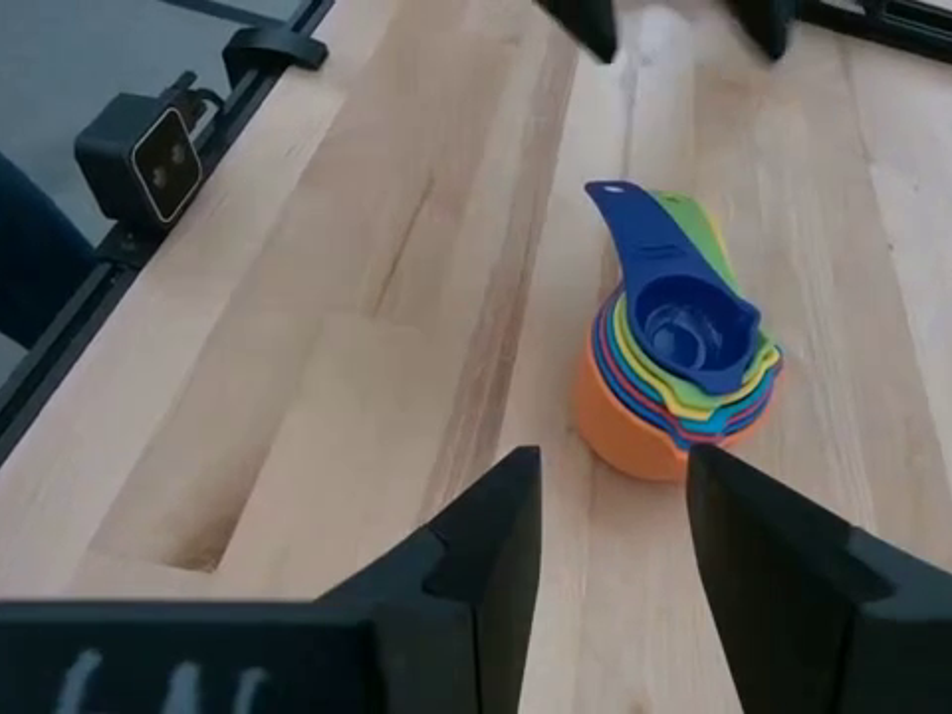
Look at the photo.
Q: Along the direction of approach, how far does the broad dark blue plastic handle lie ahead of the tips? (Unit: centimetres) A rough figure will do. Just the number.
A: 17
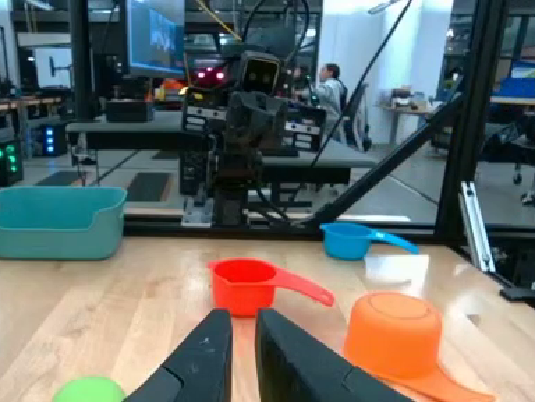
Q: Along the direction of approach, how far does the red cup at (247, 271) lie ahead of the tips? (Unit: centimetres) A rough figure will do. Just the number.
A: 40
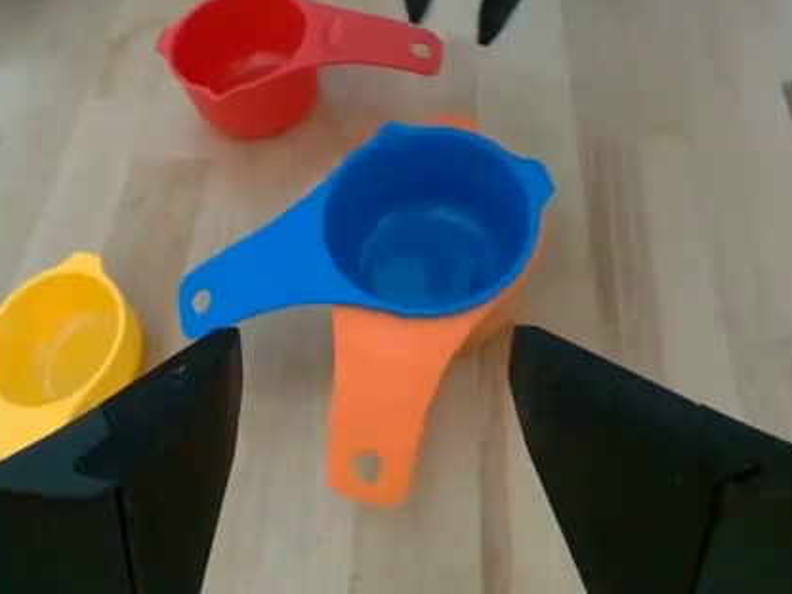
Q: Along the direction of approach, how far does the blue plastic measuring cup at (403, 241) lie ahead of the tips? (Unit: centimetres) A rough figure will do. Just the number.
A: 16
